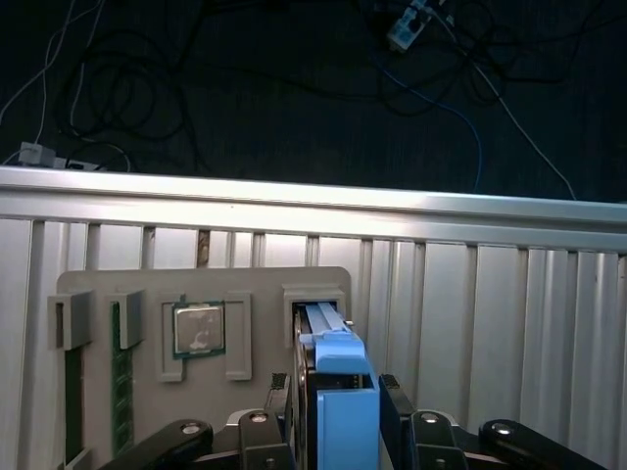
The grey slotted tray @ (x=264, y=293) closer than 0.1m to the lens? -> no
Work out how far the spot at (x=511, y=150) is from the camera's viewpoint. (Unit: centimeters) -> I'd estimate 112.1cm.
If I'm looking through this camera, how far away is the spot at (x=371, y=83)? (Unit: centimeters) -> Roughly 110.7cm.
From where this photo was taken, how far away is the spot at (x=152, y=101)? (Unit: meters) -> Roughly 1.088m.
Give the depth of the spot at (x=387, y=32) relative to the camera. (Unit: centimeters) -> 110.4cm, roughly.
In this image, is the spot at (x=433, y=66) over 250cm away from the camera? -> no
